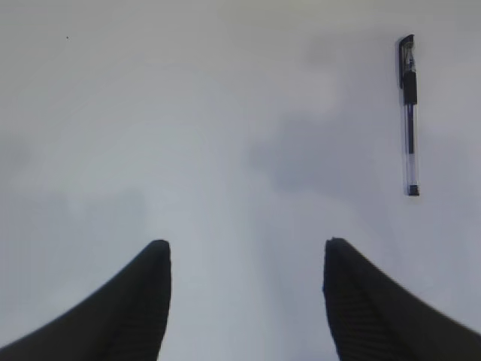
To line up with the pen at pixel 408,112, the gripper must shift right.
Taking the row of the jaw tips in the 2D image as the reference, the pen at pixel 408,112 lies above it.
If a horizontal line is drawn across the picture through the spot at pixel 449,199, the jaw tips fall below it.
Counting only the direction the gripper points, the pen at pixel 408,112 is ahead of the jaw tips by 22.9 cm.
